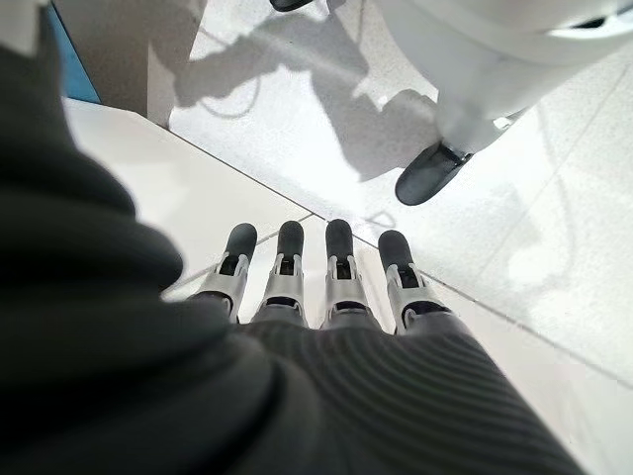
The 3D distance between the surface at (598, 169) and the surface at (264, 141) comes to 531 millimeters.
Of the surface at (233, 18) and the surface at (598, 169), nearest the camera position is the surface at (598, 169).
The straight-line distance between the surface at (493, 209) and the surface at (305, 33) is 443 millimeters.
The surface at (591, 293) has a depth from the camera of 488 millimeters.
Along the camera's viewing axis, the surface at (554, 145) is 481 millimeters out.
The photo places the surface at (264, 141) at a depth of 603 millimeters.
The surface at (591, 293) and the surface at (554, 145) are 233 millimeters apart.
